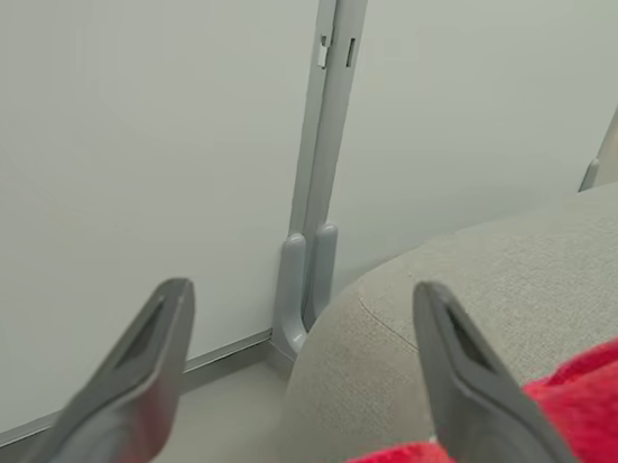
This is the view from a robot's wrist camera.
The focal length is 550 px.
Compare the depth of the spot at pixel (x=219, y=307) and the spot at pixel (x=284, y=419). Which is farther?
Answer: The spot at pixel (x=219, y=307).
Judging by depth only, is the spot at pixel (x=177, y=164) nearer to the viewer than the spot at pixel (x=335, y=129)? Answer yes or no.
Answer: Yes.
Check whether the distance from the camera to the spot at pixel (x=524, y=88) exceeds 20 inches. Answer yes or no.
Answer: Yes.
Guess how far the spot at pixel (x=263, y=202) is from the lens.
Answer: 27.6 inches.
